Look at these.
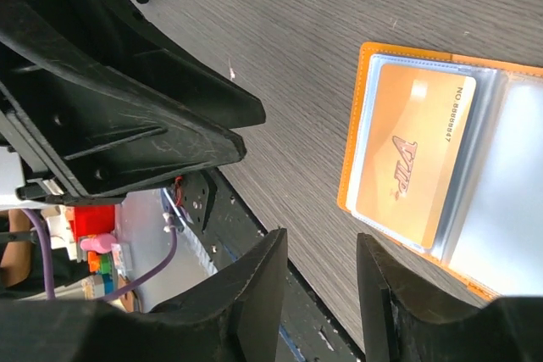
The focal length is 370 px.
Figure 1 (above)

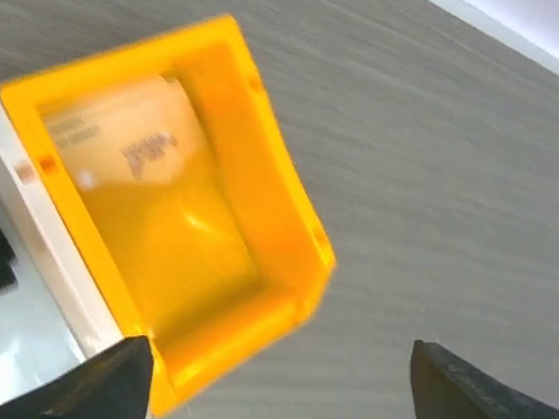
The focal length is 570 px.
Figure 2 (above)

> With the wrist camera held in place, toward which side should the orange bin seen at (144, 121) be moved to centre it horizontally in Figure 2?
Right
